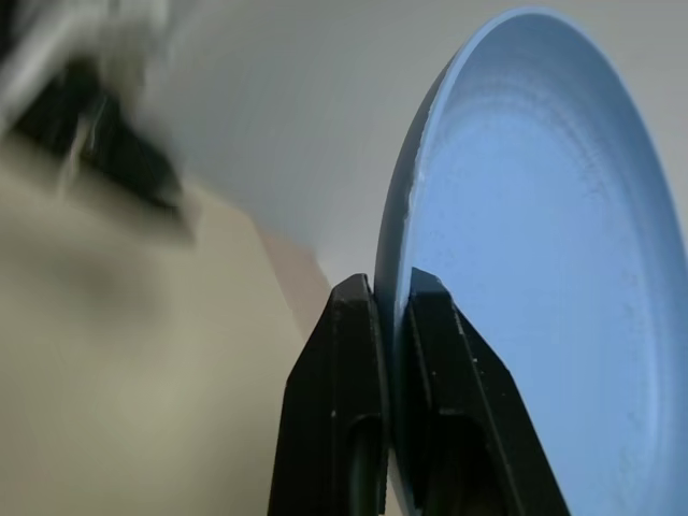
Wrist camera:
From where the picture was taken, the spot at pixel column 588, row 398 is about sixteen centimetres away.
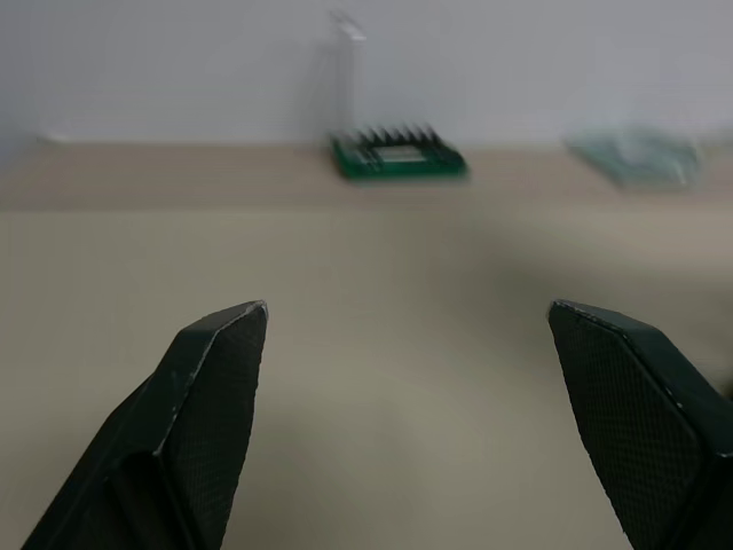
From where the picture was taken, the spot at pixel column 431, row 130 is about sixty-one centimetres away.
